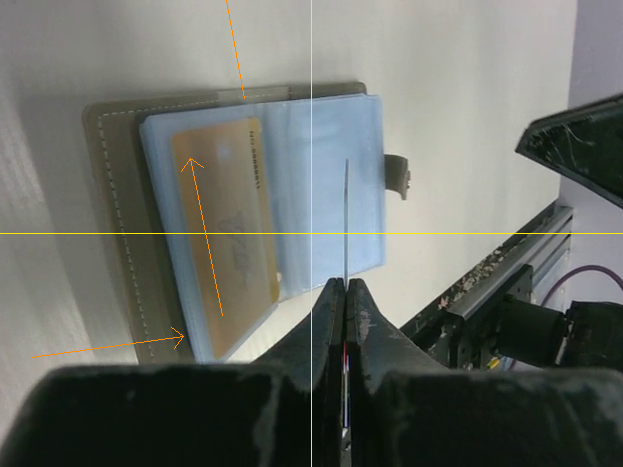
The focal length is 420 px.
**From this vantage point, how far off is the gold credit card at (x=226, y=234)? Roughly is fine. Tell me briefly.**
About 17 cm.

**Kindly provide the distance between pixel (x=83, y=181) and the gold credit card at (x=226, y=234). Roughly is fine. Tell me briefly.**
Around 5 cm.

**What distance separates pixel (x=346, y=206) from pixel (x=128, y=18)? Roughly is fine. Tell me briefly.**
Estimated: 13 cm.

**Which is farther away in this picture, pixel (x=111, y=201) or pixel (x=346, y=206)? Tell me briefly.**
Probably pixel (x=346, y=206).

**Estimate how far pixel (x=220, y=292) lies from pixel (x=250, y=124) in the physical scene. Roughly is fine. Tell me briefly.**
About 7 cm.

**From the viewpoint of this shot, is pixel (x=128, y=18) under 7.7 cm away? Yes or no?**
No.

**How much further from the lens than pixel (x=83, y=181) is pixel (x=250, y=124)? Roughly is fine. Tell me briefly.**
Close to 3 cm.

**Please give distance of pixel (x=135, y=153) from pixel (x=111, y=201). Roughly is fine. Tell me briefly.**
About 2 cm.

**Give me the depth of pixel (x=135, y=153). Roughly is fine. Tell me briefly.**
It's 16 cm away.

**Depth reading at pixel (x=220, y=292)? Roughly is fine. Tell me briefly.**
Roughly 17 cm.

